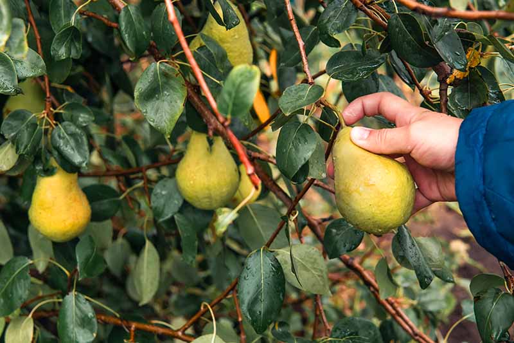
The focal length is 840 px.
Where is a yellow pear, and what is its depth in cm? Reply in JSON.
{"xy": [371, 188], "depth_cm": 69.1}
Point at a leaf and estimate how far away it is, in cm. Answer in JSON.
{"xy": [261, 289], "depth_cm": 73.3}
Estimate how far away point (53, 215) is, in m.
0.87
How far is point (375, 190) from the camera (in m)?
0.69
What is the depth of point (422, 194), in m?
0.83
